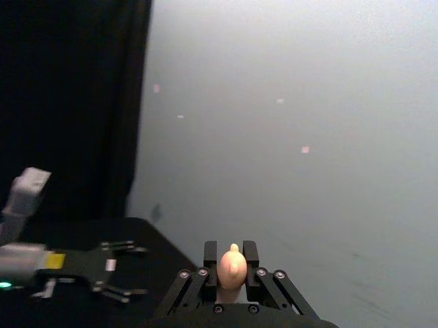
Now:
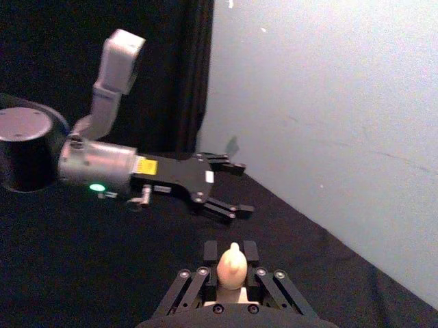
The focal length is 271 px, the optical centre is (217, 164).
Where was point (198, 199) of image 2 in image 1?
[96, 288]
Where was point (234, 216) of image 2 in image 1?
[128, 300]
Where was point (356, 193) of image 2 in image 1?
hidden
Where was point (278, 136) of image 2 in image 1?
[191, 208]
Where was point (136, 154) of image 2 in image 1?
[45, 249]
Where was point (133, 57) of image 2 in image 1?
[36, 194]
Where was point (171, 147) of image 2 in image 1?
[100, 211]
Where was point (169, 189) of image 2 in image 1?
[73, 280]
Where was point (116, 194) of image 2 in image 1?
[23, 287]
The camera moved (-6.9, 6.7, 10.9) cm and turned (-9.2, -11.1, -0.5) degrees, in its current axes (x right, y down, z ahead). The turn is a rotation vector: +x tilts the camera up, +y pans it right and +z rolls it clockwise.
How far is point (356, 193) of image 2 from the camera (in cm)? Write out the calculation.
Same point in image 1: hidden, so can't triangulate
Depth ~ 47.1 cm
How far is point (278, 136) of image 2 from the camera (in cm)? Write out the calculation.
Same point in image 1: (191, 208)
Lens distortion: small
With the camera's turn undone = (191, 208) rotated by (9.2, 11.1, 0.5) degrees = (244, 164)
Parallax in x = 244 - 278 = -34 px
Pixels from centre = 244 - 217 = 27 px
Depth = (focal length * move right - pixels from centre * move ahead) / parallax = (271 * (-6.9) - 27 * 10.9) / (-34) = (-1869.9 - 294.3) / (-34) = -2164.2 / (-34) = 63.7 cm
